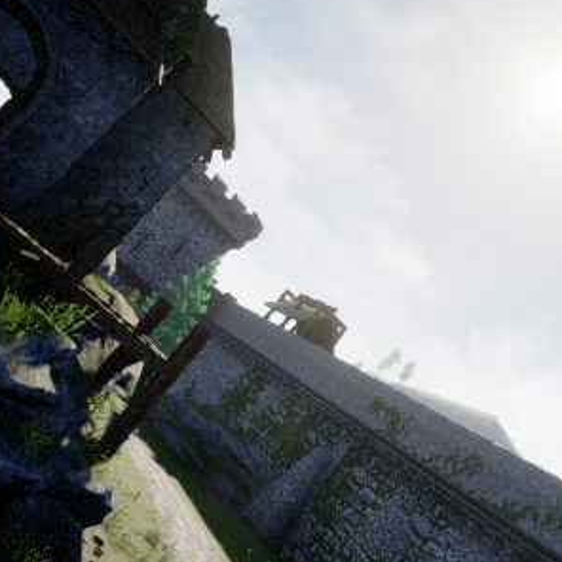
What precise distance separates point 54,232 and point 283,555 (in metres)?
23.6

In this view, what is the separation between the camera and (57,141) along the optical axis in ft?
45.8

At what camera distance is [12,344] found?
995 cm

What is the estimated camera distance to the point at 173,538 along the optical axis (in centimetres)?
2027

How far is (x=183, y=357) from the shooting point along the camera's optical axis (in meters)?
13.6

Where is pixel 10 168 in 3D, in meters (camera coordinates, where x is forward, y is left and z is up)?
(13.63, 6.19, 2.66)

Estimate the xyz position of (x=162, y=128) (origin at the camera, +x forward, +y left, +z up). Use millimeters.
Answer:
(17984, 3641, 4751)

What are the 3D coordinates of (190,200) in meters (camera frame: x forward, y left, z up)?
(51.71, 7.81, 7.28)

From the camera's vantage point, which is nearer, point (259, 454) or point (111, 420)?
point (111, 420)

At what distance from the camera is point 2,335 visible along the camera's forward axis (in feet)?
32.3

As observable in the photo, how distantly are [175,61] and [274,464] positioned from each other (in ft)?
96.0

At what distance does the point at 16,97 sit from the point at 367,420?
26.7 m

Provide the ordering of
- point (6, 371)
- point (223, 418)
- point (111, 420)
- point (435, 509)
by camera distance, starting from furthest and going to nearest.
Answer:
point (223, 418) → point (435, 509) → point (111, 420) → point (6, 371)

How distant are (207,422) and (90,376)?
22.7 m

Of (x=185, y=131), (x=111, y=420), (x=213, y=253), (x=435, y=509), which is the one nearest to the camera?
(x=185, y=131)

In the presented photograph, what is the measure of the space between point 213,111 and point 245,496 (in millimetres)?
24979

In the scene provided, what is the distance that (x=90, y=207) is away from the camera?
1751 cm

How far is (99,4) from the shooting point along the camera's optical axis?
42.8ft

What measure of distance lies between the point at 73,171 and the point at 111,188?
117 cm

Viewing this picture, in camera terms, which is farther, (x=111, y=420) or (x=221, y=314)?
(x=221, y=314)

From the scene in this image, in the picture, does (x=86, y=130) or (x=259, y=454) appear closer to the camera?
(x=86, y=130)

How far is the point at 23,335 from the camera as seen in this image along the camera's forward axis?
10.2m

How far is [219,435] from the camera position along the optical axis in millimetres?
37089
